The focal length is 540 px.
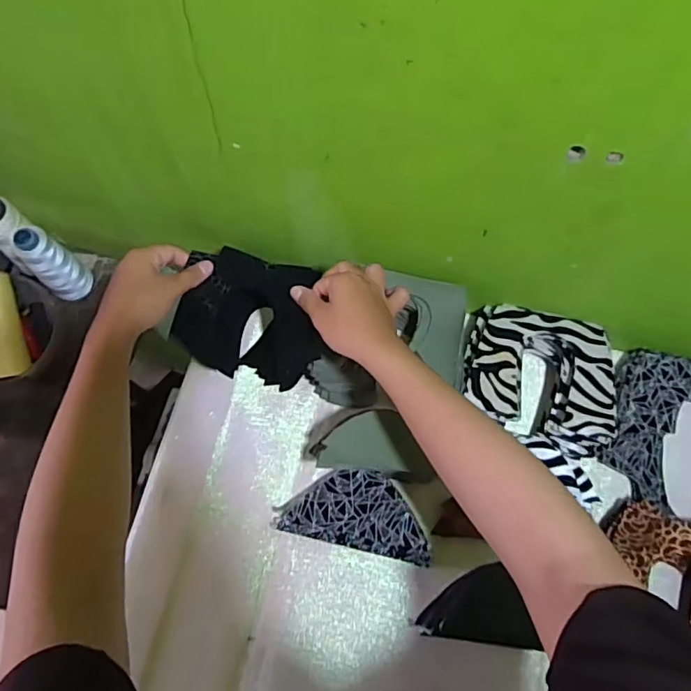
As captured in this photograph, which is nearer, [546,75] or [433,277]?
[546,75]

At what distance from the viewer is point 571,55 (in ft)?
1.000

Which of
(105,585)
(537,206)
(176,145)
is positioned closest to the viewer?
(105,585)

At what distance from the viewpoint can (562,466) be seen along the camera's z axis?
1.686ft

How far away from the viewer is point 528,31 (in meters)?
0.296

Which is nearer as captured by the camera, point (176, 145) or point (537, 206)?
point (537, 206)

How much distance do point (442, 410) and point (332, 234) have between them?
231mm

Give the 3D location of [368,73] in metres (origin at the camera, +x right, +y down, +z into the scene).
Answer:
(0.015, -0.175, 0.345)

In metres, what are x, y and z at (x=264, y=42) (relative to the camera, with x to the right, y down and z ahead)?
(-0.053, -0.198, 0.350)

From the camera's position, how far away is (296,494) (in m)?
0.573

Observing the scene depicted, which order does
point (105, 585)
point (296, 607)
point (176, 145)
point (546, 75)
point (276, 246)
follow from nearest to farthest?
point (546, 75) < point (105, 585) < point (176, 145) < point (296, 607) < point (276, 246)

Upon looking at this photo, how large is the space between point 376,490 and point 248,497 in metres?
0.136

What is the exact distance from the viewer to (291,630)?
53.6 cm

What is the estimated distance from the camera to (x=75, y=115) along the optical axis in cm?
47.7

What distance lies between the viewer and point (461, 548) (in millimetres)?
556

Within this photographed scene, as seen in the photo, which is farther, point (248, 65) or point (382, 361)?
point (382, 361)

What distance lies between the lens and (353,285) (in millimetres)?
482

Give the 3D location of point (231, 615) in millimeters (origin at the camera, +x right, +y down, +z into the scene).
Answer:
(-114, 270, 536)

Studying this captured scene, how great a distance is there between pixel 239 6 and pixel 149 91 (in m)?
0.129

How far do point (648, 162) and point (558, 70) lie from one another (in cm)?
9.5

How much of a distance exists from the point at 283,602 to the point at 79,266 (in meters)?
0.427

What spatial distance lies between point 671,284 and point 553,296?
0.349 ft

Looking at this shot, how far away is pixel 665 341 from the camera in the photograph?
587mm
